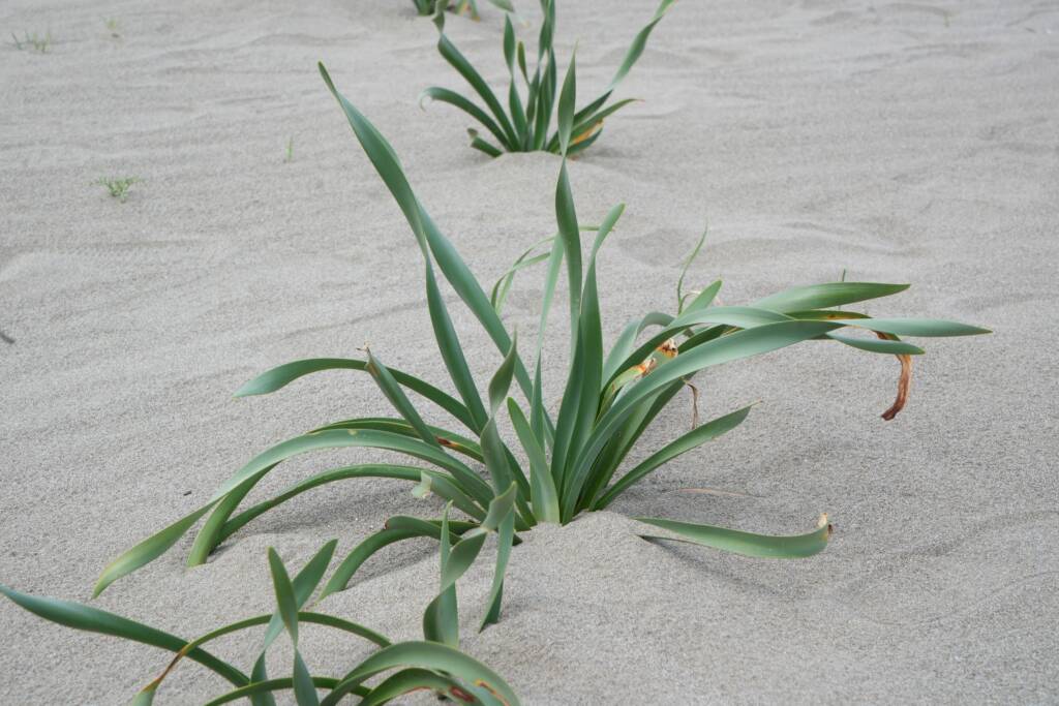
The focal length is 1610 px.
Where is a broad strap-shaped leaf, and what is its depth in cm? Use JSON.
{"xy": [427, 228], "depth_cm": 112.4}
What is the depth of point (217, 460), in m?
1.353
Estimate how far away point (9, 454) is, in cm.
137.2
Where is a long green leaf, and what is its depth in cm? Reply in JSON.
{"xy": [690, 367], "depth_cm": 109.0}
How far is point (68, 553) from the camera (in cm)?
123.7
